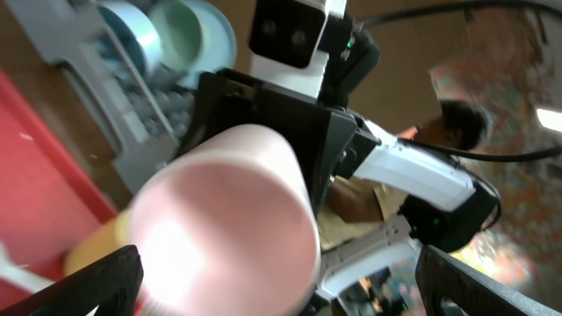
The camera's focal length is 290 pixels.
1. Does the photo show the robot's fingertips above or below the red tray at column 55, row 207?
In the photo, the robot's fingertips are below the red tray at column 55, row 207.
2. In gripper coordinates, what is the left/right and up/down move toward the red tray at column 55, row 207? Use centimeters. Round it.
It's 24 centimeters left and 11 centimeters down.
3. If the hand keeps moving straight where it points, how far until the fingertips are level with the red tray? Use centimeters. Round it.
The red tray: 18 centimeters.
